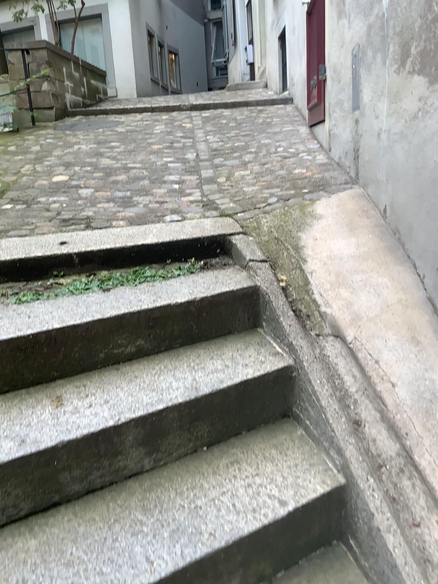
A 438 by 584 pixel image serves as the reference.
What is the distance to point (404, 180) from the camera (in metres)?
1.86

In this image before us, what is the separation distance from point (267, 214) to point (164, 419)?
4.29ft

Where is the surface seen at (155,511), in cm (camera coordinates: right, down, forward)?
(-15, 54, 116)

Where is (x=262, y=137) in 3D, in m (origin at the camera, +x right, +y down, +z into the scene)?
(0.37, -1.22, 4.00)

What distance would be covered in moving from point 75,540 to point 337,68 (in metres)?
2.89

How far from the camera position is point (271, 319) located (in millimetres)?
1714

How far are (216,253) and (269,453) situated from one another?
979mm

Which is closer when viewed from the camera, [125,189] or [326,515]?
[326,515]

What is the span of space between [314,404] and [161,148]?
2960mm

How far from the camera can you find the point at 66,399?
52.5 inches

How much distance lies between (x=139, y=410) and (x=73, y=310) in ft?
1.40

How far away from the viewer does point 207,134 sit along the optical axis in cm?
427

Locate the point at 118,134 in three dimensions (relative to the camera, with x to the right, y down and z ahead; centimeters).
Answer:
(-92, -140, 450)

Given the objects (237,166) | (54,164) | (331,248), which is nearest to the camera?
(331,248)

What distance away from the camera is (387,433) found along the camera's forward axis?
1318 millimetres

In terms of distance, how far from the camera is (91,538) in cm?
109

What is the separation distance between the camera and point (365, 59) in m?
2.31

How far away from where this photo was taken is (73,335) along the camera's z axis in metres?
1.48

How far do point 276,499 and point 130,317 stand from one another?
71cm

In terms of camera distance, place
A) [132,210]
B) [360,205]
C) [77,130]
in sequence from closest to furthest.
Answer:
[360,205]
[132,210]
[77,130]

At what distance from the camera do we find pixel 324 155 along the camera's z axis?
3.30 m

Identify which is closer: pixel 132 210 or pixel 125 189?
pixel 132 210

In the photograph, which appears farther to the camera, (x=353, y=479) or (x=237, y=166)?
(x=237, y=166)
